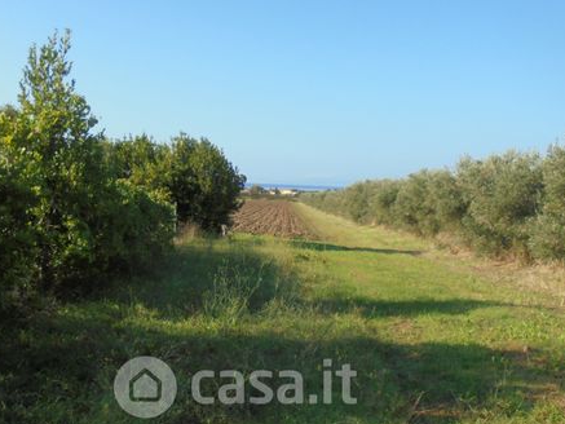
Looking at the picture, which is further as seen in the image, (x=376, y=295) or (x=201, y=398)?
(x=376, y=295)

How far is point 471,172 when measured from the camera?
22.1 meters

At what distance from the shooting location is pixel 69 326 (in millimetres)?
5426

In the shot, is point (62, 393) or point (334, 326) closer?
point (62, 393)

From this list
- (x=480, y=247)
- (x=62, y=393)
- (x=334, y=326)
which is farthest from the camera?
(x=480, y=247)

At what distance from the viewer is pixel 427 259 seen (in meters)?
20.2

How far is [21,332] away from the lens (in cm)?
486

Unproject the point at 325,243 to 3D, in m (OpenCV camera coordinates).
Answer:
(2.12, 1.64, 24.33)

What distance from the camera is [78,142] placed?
707 cm

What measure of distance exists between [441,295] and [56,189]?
8.03 m

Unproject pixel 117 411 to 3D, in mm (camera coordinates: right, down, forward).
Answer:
(-1327, 1604, 3607)

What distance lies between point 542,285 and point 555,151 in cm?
423

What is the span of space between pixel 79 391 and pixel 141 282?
4.49 meters

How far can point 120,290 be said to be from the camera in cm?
754

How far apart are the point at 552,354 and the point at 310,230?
3112 cm

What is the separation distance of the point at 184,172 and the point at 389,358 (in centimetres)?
1318

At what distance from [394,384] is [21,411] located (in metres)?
3.66

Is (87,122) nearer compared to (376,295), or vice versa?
(87,122)

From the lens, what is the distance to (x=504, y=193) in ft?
59.6

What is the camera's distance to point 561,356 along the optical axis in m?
6.40

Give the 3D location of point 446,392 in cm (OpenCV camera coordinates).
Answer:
(169, 188, 503)

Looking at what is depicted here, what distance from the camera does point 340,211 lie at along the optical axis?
211ft

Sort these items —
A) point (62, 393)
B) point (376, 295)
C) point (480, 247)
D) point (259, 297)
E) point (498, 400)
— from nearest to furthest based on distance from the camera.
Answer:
point (62, 393) < point (498, 400) < point (259, 297) < point (376, 295) < point (480, 247)
